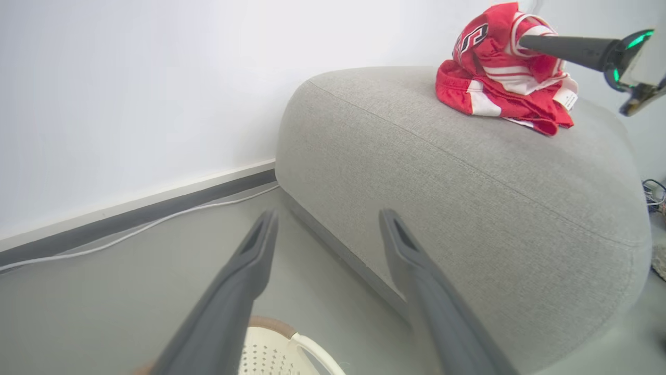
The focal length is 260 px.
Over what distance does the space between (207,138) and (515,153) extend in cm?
55.2

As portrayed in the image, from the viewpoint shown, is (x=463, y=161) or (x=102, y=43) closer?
(x=463, y=161)

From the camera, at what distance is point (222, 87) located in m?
0.501

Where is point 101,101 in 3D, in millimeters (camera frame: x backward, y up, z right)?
(-380, 152, -367)

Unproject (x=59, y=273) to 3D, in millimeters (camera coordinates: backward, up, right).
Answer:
(-411, -132, -481)

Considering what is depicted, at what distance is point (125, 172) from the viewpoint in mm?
466

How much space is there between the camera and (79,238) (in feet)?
1.502

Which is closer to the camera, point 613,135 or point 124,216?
point 613,135

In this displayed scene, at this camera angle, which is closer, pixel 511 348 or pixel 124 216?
pixel 511 348

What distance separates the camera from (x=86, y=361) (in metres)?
0.330

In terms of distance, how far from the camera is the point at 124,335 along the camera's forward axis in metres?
0.367

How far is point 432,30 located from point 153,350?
1.104 meters

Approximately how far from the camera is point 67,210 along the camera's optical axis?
1.416 ft

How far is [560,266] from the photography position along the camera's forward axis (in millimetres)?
237

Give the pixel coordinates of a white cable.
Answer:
[143, 229]

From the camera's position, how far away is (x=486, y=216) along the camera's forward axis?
0.888 ft

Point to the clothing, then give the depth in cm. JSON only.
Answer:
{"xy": [499, 78], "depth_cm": 33.2}

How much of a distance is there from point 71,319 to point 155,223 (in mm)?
221

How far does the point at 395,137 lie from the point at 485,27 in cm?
17.9

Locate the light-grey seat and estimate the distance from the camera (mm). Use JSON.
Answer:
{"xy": [442, 171], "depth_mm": 298}
